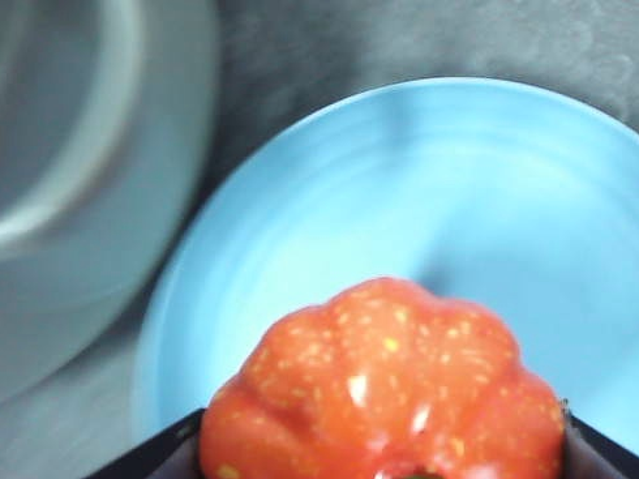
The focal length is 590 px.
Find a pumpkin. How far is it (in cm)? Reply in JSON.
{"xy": [382, 449], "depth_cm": 10.4}
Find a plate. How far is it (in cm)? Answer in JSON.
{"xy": [580, 235], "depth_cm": 21.2}
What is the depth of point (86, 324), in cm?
20.3
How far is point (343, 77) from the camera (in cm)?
23.0
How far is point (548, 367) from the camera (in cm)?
21.4
